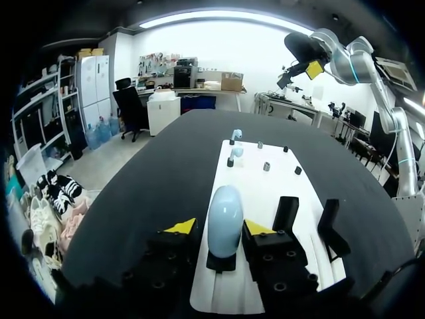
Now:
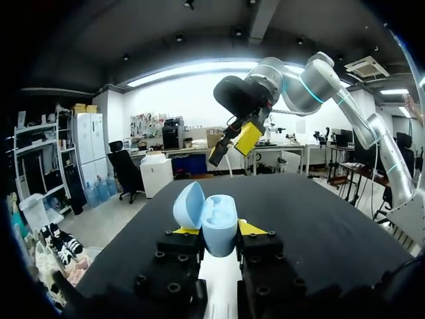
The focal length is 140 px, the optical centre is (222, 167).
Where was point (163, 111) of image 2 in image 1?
[176, 51]
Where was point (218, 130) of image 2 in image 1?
[234, 75]
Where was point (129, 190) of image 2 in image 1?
[132, 128]
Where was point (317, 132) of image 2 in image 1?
[333, 103]
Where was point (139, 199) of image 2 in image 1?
[142, 136]
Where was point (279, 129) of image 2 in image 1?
[296, 89]
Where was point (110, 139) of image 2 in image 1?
[116, 78]
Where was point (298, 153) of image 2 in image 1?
[310, 116]
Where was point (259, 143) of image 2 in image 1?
[274, 95]
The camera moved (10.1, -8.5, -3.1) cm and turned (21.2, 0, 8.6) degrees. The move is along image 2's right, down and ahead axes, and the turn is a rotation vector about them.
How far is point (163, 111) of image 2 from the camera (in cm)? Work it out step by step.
Same point in image 1: (176, 51)
Lens distortion: too large to triangulate
Depth by eye ≈ 294.9 cm
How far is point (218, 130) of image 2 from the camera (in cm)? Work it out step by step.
Same point in image 1: (234, 75)
Lens distortion: too large to triangulate
Depth by eye ≈ 241.6 cm
